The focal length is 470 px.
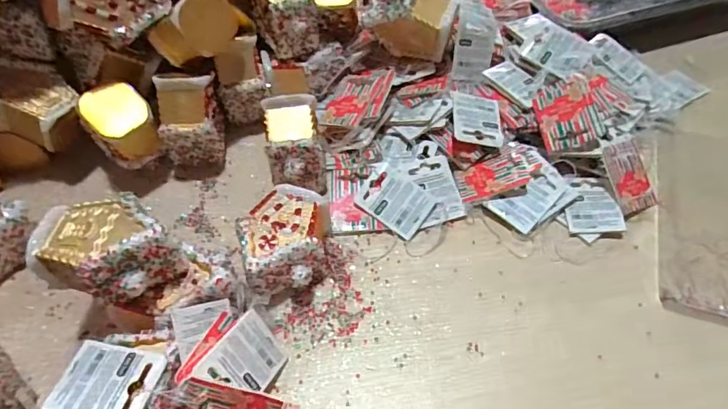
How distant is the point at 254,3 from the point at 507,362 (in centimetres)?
40.6

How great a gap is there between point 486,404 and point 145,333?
226mm

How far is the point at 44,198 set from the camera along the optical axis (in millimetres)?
434

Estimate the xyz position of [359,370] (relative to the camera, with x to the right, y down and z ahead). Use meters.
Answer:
(-0.003, 0.116, 0.322)

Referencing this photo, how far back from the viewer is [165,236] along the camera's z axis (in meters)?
0.30

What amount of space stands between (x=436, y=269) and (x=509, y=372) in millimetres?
94

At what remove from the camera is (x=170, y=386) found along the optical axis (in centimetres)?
28.0

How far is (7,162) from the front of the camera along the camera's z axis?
444 millimetres

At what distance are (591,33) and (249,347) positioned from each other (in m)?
0.47

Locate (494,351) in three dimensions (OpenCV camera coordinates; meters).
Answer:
(0.093, 0.105, 0.327)

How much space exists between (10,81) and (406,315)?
0.38 meters

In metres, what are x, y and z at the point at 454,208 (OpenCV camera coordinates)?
(0.078, 0.004, 0.399)

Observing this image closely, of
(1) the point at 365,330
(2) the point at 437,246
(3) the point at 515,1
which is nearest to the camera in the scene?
(1) the point at 365,330

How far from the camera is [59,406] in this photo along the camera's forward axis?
26.5 cm

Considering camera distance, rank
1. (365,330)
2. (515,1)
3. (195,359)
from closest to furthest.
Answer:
(195,359)
(365,330)
(515,1)

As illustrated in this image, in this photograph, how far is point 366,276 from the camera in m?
0.37

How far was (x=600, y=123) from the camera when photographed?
0.41 meters

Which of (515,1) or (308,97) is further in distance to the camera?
(515,1)

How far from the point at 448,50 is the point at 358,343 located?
11.40 inches

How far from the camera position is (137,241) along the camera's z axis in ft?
0.95

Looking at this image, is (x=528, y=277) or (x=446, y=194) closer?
(x=528, y=277)

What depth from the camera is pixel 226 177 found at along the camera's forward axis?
17.36 inches
